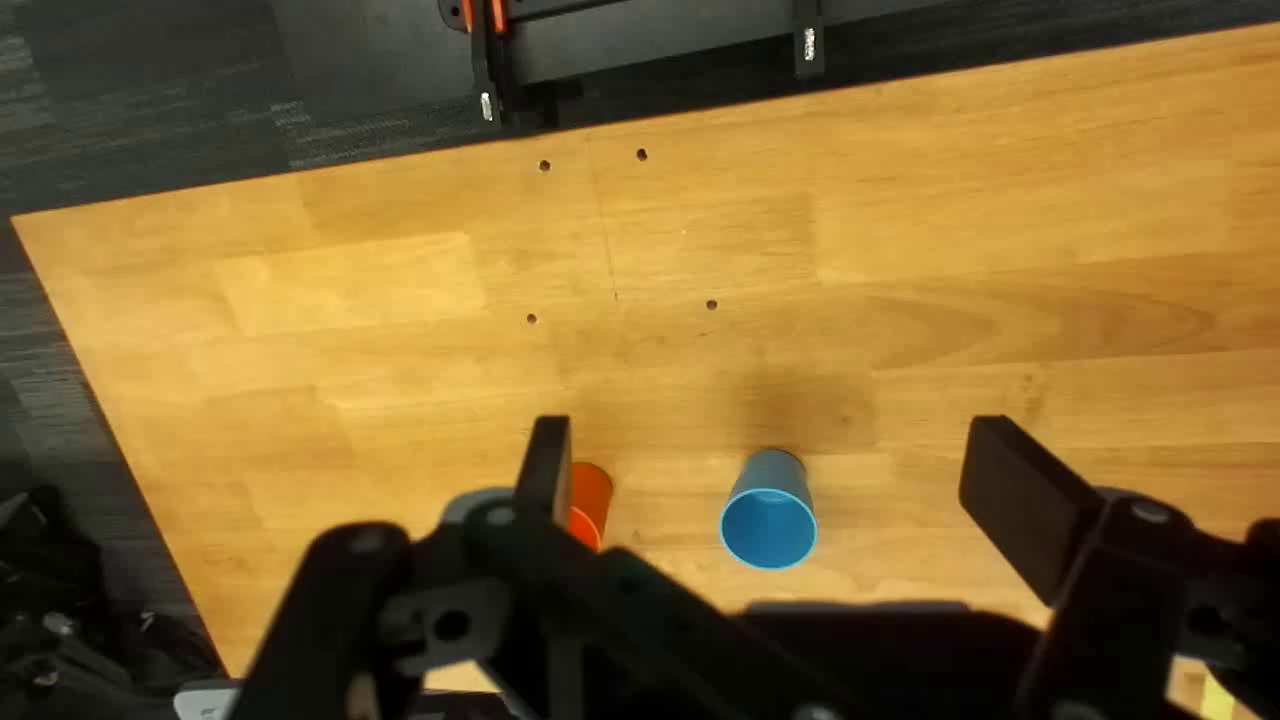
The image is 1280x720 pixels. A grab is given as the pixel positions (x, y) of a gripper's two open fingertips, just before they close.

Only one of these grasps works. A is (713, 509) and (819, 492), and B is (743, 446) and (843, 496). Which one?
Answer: A

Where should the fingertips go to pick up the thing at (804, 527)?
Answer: [[714, 505], [826, 522]]

